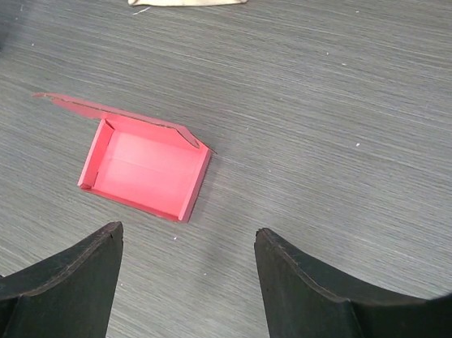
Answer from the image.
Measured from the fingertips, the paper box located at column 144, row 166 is 8.9 inches away.
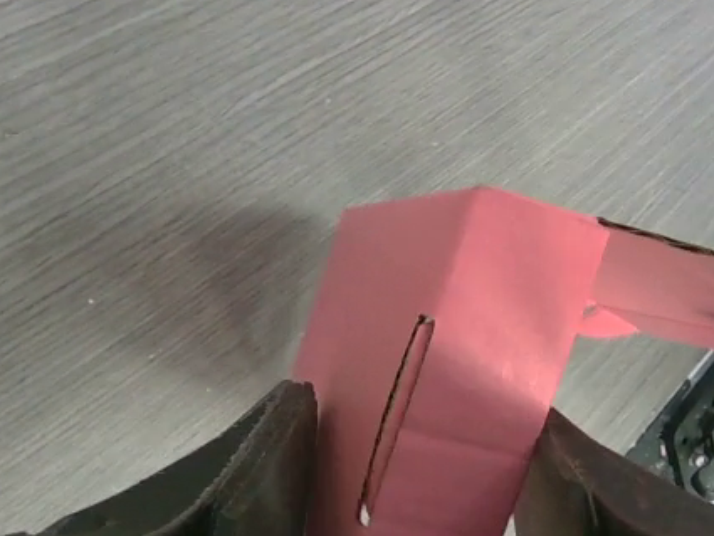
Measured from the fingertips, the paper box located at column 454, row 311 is 2.0 inches away.
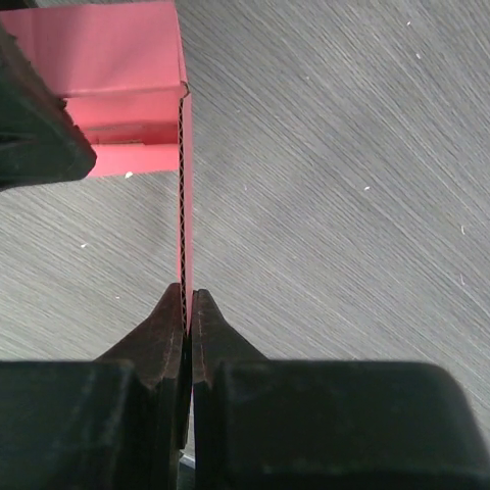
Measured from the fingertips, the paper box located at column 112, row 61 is 3.2 inches away.
